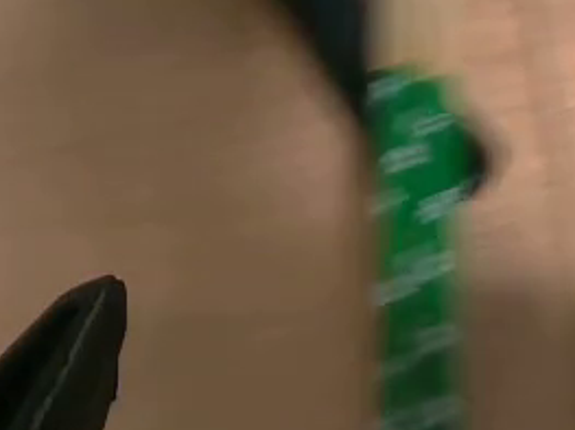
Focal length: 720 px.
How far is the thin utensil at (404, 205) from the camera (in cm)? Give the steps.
Real size ≈ 1.5 cm
Endpoints: (373, 207), (458, 204)
Size in the image = √((458 - 373)² + (207 - 204)²) = 85 px
Depth = focal length × real size / size in the image = 720 × 1.5 / 85 = 12.7 cm
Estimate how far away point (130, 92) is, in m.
0.143
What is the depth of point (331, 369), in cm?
13.1
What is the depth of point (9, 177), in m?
0.140
